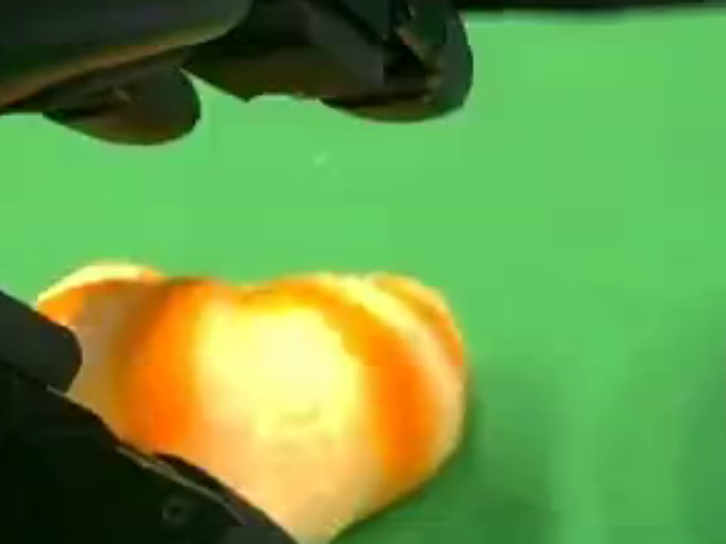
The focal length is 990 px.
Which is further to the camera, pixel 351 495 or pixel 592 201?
pixel 592 201

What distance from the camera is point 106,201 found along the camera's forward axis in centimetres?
34.1

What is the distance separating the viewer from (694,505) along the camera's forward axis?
0.202 m

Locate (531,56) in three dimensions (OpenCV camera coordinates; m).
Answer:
(0.069, -0.089, 0.416)

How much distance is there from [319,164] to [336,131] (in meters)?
0.027

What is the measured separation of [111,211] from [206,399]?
0.623ft

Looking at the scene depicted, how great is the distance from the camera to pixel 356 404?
0.583 ft

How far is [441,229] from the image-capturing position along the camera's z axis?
306 mm

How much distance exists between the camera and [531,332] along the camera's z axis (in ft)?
0.841

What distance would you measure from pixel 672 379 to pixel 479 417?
4.7 centimetres

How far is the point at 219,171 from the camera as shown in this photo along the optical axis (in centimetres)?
35.5

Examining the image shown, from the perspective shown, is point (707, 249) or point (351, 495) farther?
point (707, 249)

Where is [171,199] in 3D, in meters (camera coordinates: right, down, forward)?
(-0.067, -0.025, 0.339)

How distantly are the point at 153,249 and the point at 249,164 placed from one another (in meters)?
0.061

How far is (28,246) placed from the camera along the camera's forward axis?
31.9cm

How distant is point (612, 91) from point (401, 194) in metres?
0.105

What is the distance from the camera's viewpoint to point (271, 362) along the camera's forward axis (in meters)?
0.170

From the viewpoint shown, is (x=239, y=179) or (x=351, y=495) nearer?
(x=351, y=495)

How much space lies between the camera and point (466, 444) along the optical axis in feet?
0.727

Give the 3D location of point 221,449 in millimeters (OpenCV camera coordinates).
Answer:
(-23, 29, 159)

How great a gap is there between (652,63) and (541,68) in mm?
42
